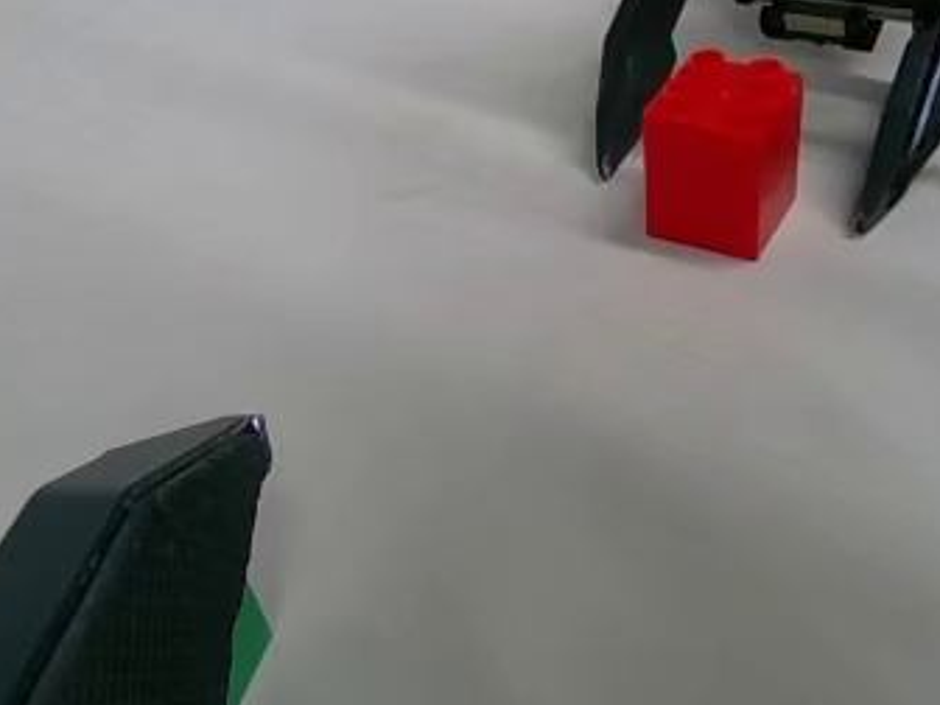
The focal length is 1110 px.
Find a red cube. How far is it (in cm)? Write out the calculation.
Position in the image: (725, 124)
Edges: (712, 250), (728, 61)
Span in pixels = √((728 − 712)² + (250 − 61)²) = 190 px
Physical span ≈ 4.7 cm
Depth = focal length × physical span / span in pixels = 1110 × 4.7 / 190 = 27.5 cm
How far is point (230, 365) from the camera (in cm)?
26.8
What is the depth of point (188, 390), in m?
0.263
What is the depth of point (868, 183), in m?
0.287
